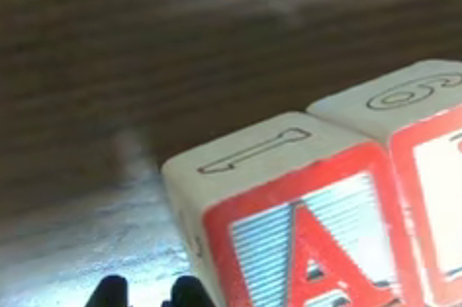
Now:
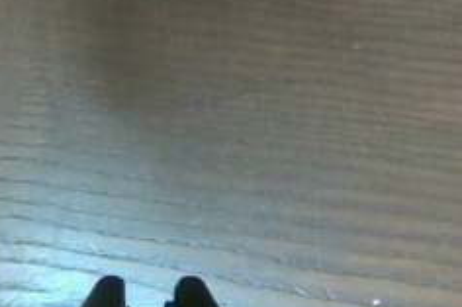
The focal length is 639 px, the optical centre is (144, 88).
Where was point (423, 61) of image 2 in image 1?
out of view
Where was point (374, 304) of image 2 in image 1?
out of view
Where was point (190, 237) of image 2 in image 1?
out of view
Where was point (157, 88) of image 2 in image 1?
out of view
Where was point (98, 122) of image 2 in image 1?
out of view
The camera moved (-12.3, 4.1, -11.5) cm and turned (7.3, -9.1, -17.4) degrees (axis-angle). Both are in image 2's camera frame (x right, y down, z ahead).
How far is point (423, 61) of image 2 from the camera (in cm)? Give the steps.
Same point in image 1: out of view, so can't triangulate
Depth by eye ≈ 23.1 cm
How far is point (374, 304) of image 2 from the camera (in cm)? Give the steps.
Same point in image 1: out of view, so can't triangulate
Depth by eye ≈ 23.1 cm
